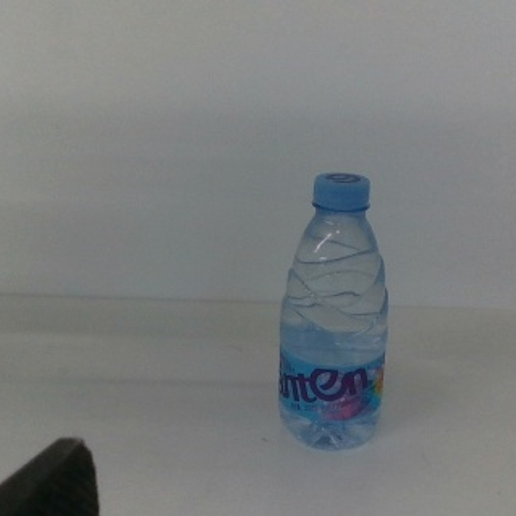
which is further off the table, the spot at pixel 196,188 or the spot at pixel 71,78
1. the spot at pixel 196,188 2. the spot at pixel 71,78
2
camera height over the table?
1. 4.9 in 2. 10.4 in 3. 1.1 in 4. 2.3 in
2
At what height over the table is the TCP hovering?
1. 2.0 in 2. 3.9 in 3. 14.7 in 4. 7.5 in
4
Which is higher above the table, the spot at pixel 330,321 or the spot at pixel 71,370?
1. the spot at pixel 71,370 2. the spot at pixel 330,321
2
